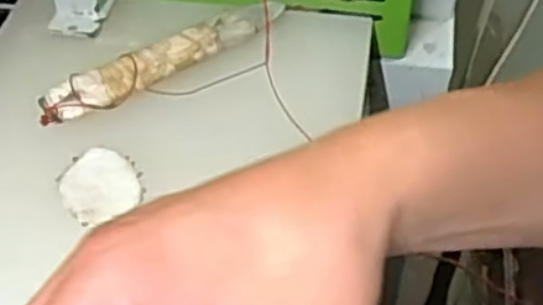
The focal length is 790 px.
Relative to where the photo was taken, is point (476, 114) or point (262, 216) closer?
point (262, 216)

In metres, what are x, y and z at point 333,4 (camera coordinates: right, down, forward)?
(0.039, -0.095, 0.506)

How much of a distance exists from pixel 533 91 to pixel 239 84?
17.8cm

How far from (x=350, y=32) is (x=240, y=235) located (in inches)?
11.93

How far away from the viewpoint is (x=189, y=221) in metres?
0.238

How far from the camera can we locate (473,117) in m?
0.291

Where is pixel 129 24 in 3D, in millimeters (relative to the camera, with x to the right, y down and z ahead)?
(-91, -82, 500)

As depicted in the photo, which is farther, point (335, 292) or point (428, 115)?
point (428, 115)

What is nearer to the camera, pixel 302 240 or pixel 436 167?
pixel 302 240

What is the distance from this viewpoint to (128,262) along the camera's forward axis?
0.232 meters

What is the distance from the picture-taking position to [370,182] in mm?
254

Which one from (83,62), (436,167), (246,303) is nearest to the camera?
(246,303)

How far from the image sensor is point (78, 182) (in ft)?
1.349

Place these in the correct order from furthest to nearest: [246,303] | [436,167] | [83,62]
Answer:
[83,62], [436,167], [246,303]

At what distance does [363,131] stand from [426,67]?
0.891 feet

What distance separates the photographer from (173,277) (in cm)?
23.1

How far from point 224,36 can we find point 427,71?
0.463 ft

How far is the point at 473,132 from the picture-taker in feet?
0.932

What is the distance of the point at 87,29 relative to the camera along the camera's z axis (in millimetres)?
499

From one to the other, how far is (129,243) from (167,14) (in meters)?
0.299

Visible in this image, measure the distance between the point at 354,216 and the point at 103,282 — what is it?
0.257ft

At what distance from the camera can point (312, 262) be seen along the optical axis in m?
0.235

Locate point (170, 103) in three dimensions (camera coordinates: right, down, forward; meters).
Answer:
(-0.058, -0.028, 0.448)
